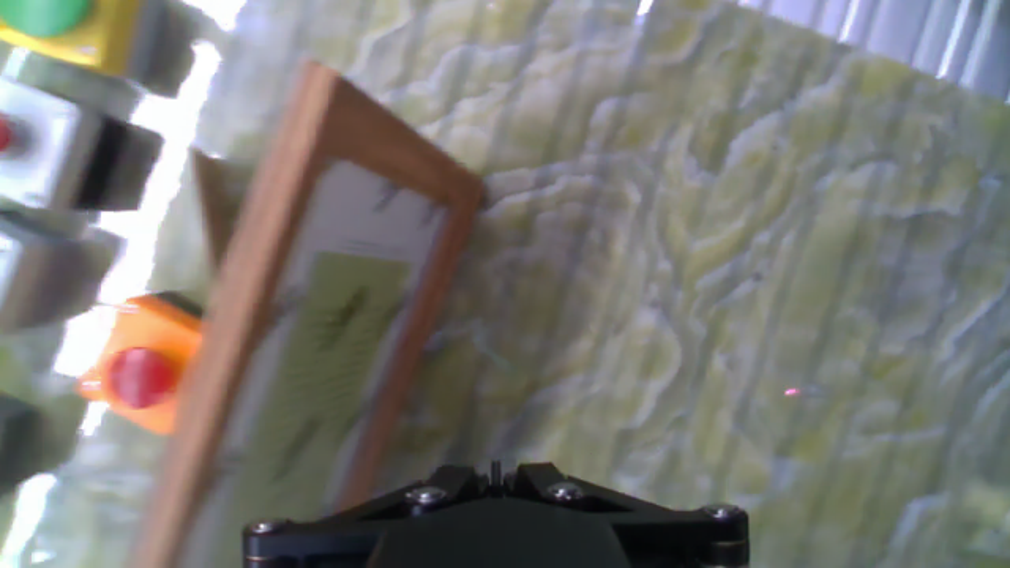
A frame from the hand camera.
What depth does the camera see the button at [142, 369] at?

Around 45.5 cm.

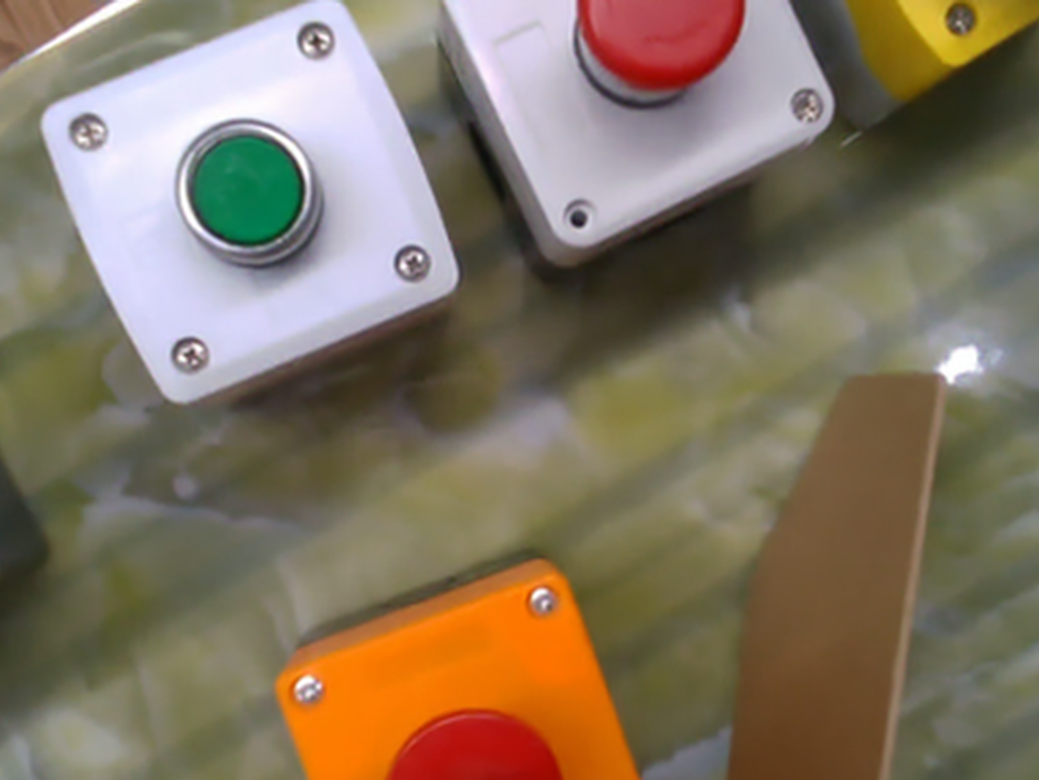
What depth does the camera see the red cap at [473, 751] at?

Around 26.2 cm.

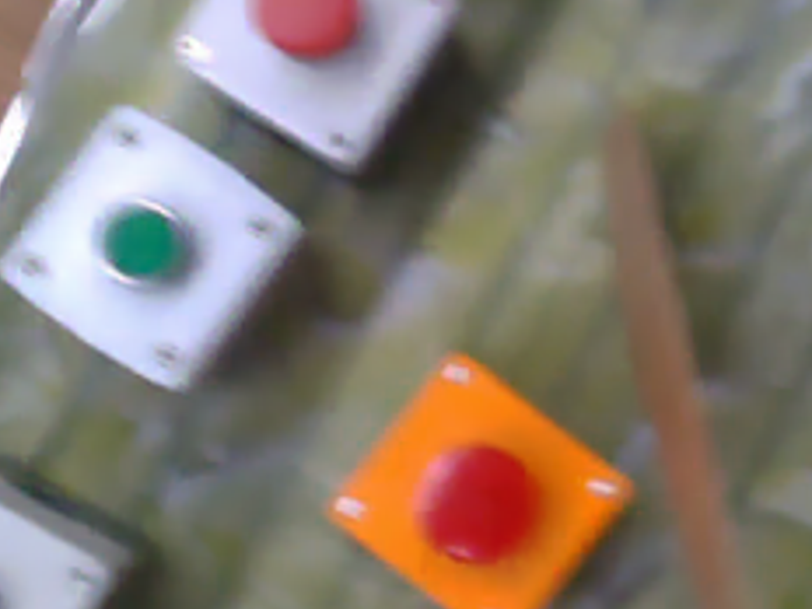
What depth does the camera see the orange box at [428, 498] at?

Around 51.5 cm.

